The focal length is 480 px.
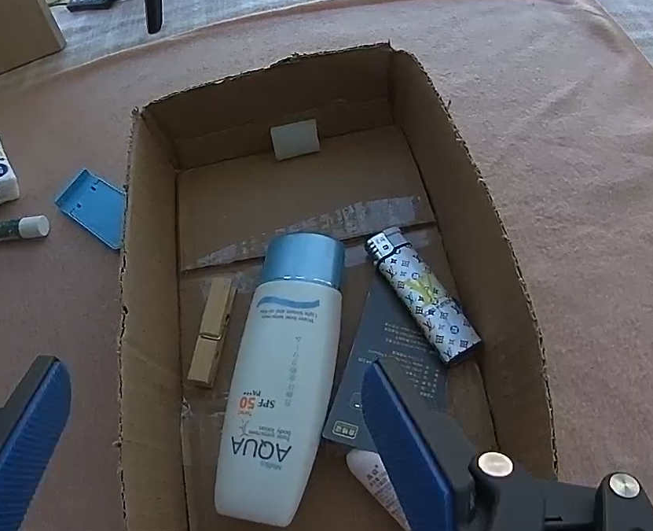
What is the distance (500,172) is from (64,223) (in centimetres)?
30.4

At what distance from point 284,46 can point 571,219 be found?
0.846 ft

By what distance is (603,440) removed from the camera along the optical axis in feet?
0.710

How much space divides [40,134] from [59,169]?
0.193 feet

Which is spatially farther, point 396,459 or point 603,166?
point 603,166

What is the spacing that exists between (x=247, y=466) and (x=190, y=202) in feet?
0.571

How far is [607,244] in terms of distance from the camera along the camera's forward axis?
0.869 feet

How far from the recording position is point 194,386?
247mm

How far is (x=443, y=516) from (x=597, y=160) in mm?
296

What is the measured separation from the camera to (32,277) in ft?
0.968

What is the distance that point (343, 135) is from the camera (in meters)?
0.312

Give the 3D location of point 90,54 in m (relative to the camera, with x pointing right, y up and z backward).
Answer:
(-0.230, 0.215, -0.414)

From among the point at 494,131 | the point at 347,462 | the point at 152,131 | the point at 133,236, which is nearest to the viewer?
the point at 347,462

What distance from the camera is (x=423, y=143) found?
0.277 metres

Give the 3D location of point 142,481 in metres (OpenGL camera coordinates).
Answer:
(-0.074, -0.094, -0.182)

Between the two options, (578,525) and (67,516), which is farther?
(67,516)

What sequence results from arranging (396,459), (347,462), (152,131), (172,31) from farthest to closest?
(172,31)
(152,131)
(347,462)
(396,459)

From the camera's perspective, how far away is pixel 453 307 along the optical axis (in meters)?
0.239

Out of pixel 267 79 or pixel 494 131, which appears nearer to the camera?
pixel 267 79

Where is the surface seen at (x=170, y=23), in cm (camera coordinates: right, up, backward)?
(-14.4, 23.9, -41.7)

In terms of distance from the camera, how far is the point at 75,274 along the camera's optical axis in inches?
11.53

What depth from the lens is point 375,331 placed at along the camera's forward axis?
24.2 centimetres

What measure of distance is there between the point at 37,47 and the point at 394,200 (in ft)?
1.372
